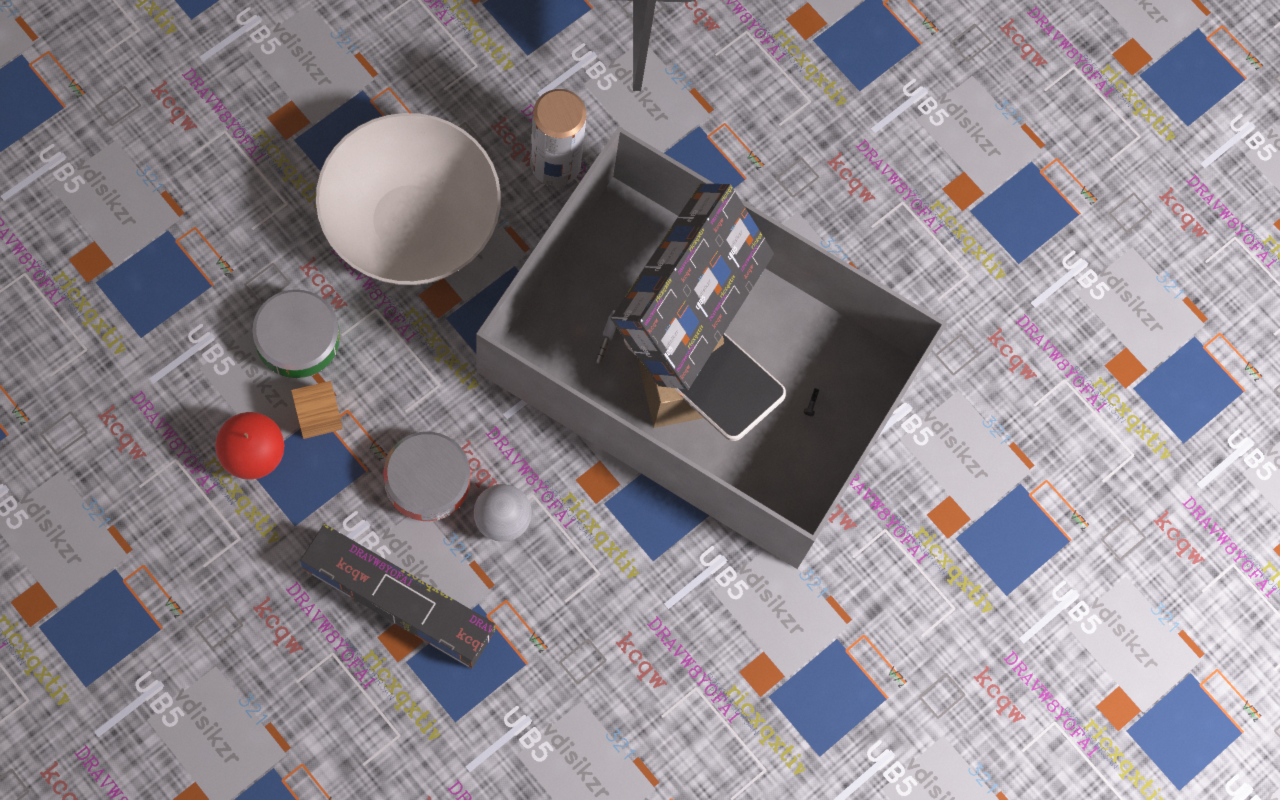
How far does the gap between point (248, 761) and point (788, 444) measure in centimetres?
61.8

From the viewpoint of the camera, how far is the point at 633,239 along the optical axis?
234.8 centimetres

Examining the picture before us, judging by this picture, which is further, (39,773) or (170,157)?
(170,157)

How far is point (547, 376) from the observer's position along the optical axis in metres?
2.175

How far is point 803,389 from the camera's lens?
2.313 metres

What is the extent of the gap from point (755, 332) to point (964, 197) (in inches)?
10.77

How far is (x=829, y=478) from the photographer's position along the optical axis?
7.504 ft

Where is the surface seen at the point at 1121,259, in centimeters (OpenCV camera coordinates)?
(50.6, -14.8, 238.3)

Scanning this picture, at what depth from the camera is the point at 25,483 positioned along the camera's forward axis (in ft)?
7.320

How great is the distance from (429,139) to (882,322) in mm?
500

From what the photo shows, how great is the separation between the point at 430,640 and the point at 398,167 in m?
0.499

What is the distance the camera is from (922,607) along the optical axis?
88.89 inches

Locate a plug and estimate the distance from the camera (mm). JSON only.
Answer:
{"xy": [606, 338], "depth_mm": 2305}

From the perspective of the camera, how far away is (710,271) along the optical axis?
217.7cm

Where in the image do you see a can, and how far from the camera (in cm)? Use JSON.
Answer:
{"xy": [557, 137], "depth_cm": 223.7}

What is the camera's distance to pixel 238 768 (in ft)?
7.103

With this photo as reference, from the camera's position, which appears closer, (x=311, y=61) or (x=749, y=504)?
(x=749, y=504)

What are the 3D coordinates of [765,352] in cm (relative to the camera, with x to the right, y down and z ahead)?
(12.8, -4.9, 232.2)
